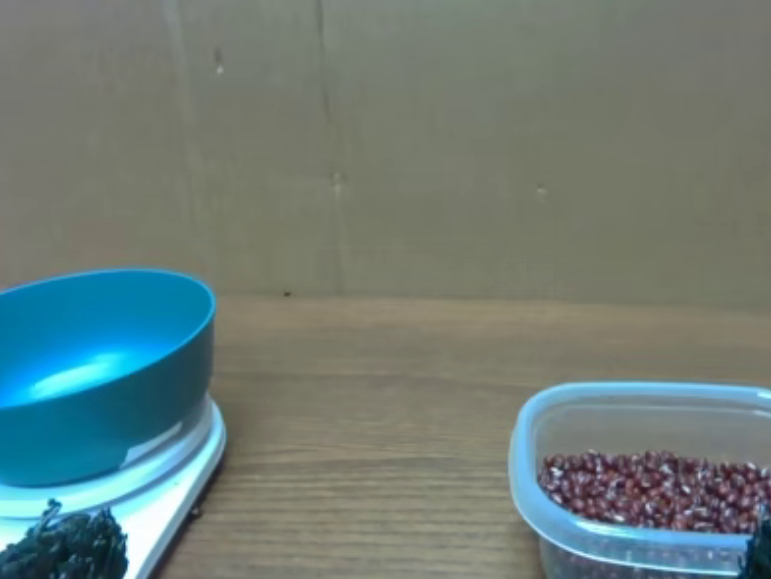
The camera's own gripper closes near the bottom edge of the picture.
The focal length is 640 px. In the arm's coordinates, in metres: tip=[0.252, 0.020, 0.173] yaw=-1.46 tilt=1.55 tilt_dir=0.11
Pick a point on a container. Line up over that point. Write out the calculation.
Container: pixel (642, 578)
Spot straight below the gripper: below the picture
Error right in the picture ≈ 0.079 m
Error up in the picture ≈ 0.113 m
Picture right, in the arm's axes = (cos(yaw), sin(yaw)) = (cos(-1.46), sin(-1.46)) = (0.111, -0.994)
Picture up, in the arm's axes = (-sin(yaw), cos(yaw)) = (0.994, 0.111)
Move = error right · picture right + error up · picture up = 0.079 · (0.111, -0.994) + 0.113 · (0.994, 0.111) = (0.121, -0.066) m
Target = tip + move = (0.252, 0.020) + (0.121, -0.066) = (0.373, -0.046) m
Distance to move = √(0.121² + (-0.066)²) = 0.138 m
Lined up before moving (within 0.02 m)? 0.138 ≥ 0.02, so no
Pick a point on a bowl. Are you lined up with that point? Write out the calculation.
Bowl: pixel (57, 369)
Spot straight below the gripper: below the picture
Error right in the picture ≈ -0.257 m
Error up in the picture ≈ 0.291 m
Picture right, in the arm's axes = (cos(yaw), sin(yaw)) = (cos(-1.46), sin(-1.46)) = (0.111, -0.994)
Picture up, in the arm's axes = (-sin(yaw), cos(yaw)) = (0.994, 0.111)
Move = error right · picture right + error up · picture up = -0.257 · (0.111, -0.994) + 0.291 · (0.994, 0.111) = (0.261, 0.288) m
Target = tip + move = (0.252, 0.020) + (0.261, 0.288) = (0.513, 0.308) m
Distance to move = √(0.261² + 0.288²) = 0.389 m
Lined up (within 0.02 m)? 0.389 ≥ 0.02, so no
